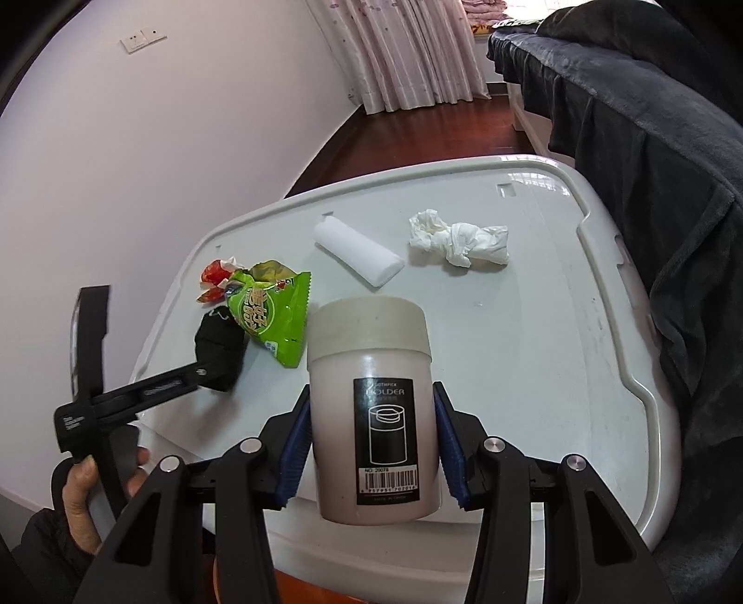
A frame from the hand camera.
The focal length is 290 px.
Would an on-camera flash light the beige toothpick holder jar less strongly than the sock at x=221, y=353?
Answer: No
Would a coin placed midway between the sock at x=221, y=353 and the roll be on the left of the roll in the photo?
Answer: Yes
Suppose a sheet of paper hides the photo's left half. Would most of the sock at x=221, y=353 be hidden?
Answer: Yes
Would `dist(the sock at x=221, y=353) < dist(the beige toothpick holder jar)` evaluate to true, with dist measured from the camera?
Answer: No
